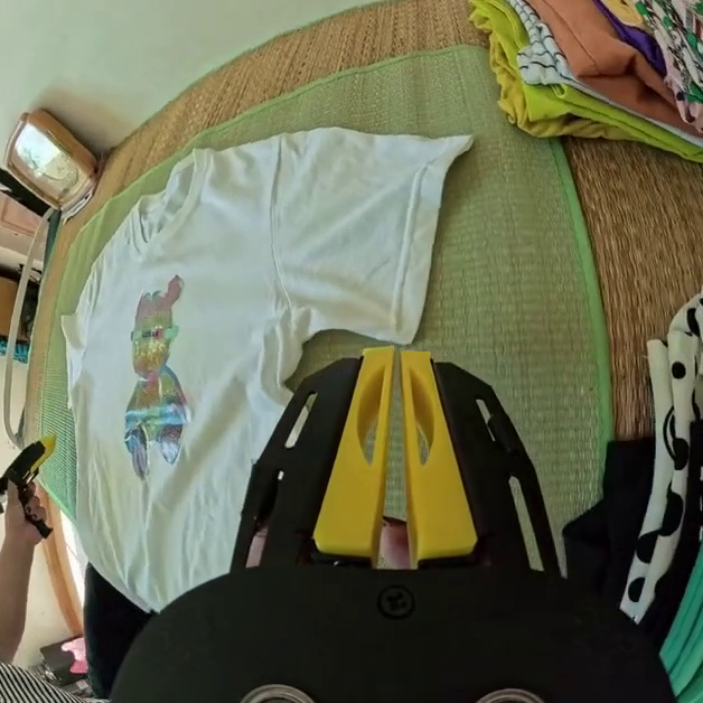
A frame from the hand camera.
Query: Based on this photo, what's the distance between the spot at pixel 269,245 and the spot at pixel 577,264, in cm? Digits only.
Result: 29.1
Query: Is the separation between the spot at pixel 577,264 and the camera under 30 cm?
Result: Yes.
Query: Farther one, the spot at pixel 326,127 or the spot at pixel 189,198?
Result: spot at pixel 189,198
Query: quick check: the spot at pixel 629,180 or the spot at pixel 169,324 closer to cam?
Result: spot at pixel 629,180
Query: Which of the spot at pixel 667,255 and the spot at pixel 269,245 is at the greater distance from the camera?
Result: spot at pixel 269,245
